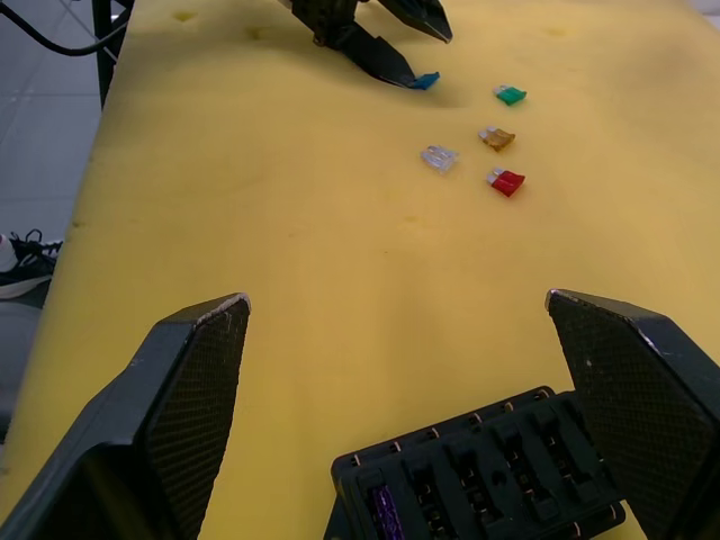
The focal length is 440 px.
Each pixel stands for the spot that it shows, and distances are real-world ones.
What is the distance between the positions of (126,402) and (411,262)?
179mm

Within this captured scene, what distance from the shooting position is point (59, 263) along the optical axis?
20.7 centimetres

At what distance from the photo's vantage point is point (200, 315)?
0.079 meters

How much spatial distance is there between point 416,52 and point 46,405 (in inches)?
13.19

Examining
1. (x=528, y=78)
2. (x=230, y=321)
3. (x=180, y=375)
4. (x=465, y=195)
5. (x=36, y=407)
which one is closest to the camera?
(x=180, y=375)

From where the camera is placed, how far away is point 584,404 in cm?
9.2

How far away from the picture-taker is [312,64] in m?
0.327

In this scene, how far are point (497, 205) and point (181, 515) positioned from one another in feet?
0.778

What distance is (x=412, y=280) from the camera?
22.2cm

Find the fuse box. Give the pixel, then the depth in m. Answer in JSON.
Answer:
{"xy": [478, 478], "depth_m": 0.147}

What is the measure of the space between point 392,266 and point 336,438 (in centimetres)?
8.9

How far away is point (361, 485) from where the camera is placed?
0.464ft

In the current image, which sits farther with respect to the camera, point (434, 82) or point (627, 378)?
point (434, 82)

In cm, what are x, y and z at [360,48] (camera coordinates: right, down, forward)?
(0.0, -16.3, 33.2)

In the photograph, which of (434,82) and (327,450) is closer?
(327,450)

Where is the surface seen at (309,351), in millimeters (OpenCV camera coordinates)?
(-22, 37, 192)

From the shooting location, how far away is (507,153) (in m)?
0.294

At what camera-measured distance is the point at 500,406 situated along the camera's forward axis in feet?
0.563
